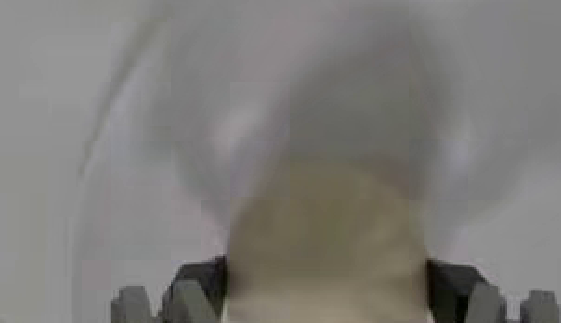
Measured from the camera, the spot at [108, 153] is 9.5 inches away.
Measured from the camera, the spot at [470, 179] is 10.1 inches away.
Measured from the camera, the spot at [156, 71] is 9.4 inches away.
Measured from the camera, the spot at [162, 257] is 10.0 inches away.
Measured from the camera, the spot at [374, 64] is 9.9 inches away.
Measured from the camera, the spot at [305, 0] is 9.6 inches away.
